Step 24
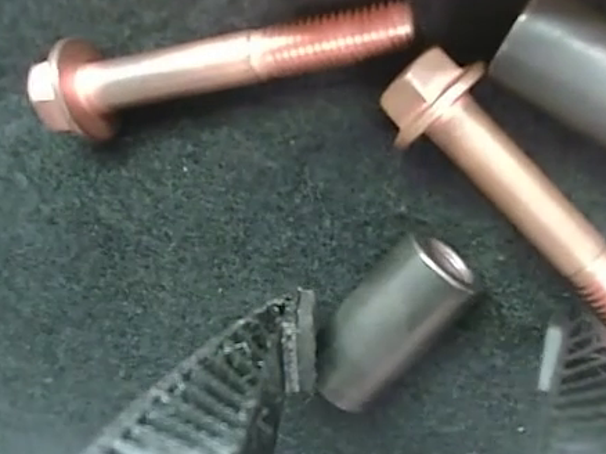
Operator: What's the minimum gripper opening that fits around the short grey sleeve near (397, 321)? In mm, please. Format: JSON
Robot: {"value_mm": 18}
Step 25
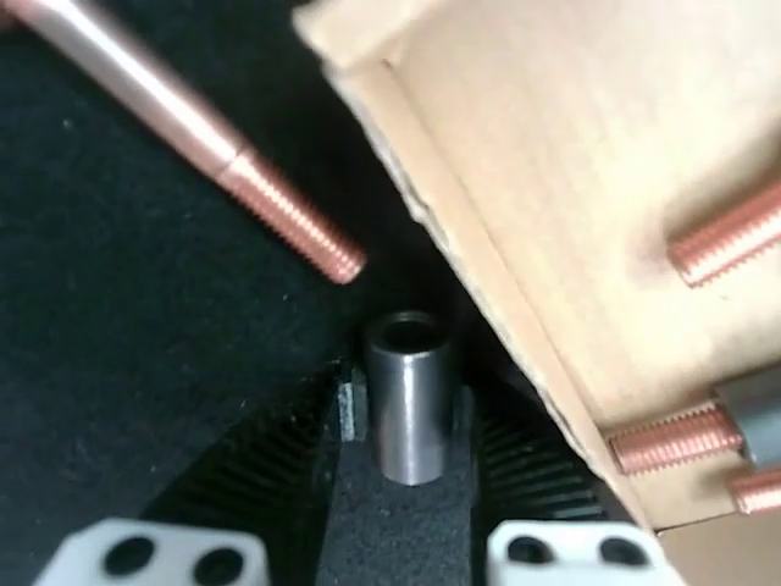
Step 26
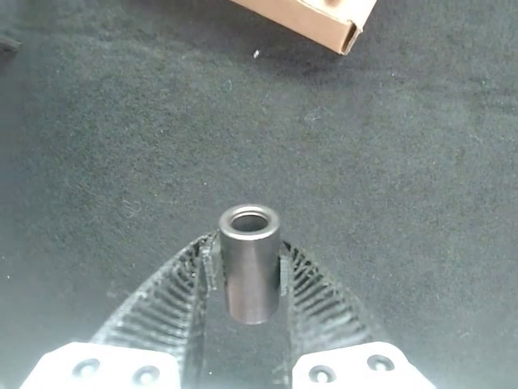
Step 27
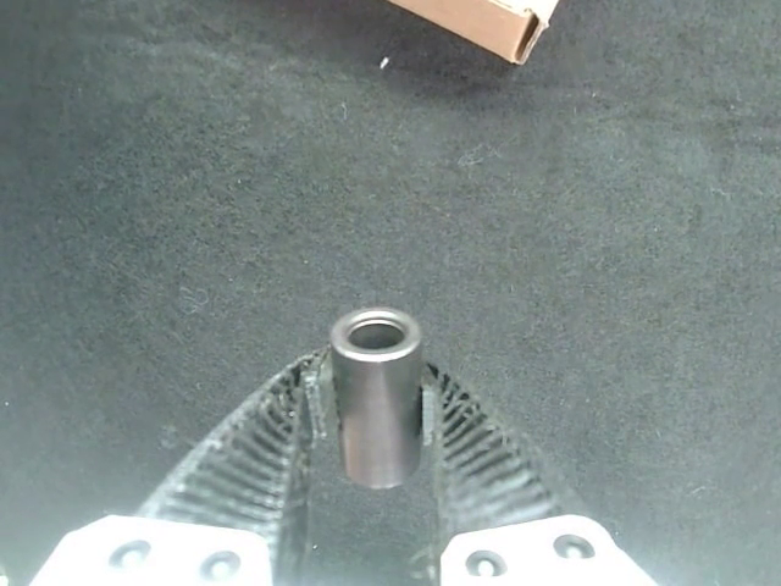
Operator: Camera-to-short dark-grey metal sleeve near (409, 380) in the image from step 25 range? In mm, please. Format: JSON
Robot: {"value_mm": 111}
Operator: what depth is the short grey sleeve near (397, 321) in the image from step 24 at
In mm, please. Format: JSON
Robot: {"value_mm": 120}
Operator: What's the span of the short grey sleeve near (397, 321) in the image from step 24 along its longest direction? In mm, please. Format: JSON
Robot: {"value_mm": 40}
